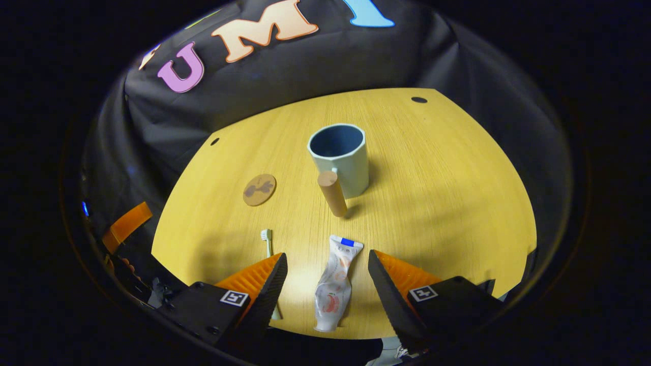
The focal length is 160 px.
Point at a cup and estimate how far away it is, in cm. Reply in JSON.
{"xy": [337, 143], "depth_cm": 24.8}
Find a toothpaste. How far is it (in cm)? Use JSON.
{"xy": [333, 287], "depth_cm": 17.8}
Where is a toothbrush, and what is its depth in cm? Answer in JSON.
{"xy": [265, 234], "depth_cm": 25.2}
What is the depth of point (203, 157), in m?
0.528
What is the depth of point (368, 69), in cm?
42.8
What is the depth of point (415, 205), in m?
0.228
